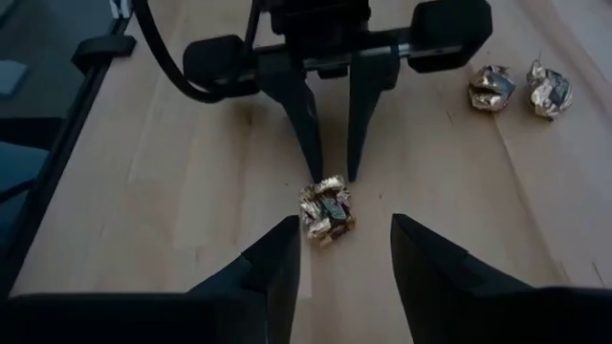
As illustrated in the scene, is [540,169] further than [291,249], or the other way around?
[540,169]

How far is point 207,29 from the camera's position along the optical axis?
0.320m

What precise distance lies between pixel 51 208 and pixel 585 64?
1.403ft

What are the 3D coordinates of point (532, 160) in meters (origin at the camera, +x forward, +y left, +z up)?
(0.209, -0.152, 0.009)

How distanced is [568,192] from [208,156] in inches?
9.68

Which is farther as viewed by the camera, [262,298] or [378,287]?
[378,287]

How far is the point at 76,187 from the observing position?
9.23 inches

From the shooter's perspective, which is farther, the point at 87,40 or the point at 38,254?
the point at 87,40

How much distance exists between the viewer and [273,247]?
7.9 centimetres

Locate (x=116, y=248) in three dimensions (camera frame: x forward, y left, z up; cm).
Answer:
(20.6, 12.9, -5.0)

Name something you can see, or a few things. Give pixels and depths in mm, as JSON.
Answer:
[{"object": "candy", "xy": [325, 212], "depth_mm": 189}]

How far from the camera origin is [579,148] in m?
0.210

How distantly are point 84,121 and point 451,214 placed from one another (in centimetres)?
30.5

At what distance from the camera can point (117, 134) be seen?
0.848ft

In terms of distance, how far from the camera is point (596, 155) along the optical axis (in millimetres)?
206

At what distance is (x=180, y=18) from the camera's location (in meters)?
0.335

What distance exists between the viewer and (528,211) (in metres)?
0.192
